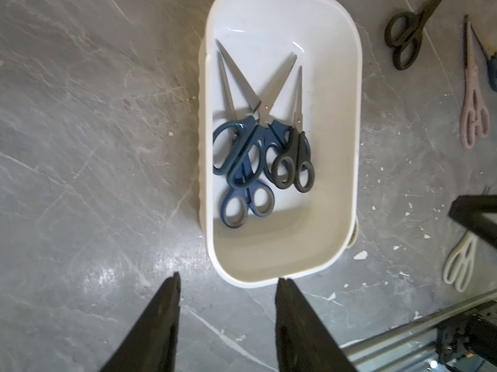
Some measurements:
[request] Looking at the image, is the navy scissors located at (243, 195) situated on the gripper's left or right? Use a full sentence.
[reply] With respect to the fingers, the navy scissors located at (243, 195) is located on the right.
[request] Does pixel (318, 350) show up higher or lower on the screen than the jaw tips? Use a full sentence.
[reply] In the shot, pixel (318, 350) appears lower than the jaw tips.
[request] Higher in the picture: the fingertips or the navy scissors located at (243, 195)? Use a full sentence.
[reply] The navy scissors located at (243, 195) is higher in the picture.
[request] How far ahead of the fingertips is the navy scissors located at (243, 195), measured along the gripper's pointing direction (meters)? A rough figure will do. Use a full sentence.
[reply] Moving straight along its axis, the tool tip reaches the level of the navy scissors located at (243, 195) after 0.16 meters.
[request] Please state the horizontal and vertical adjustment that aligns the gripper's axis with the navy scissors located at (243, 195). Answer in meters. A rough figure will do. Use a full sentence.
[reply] Aligning the claw with the navy scissors located at (243, 195) in the gripper's frame takes 0.02 meters right and 0.07 meters down.
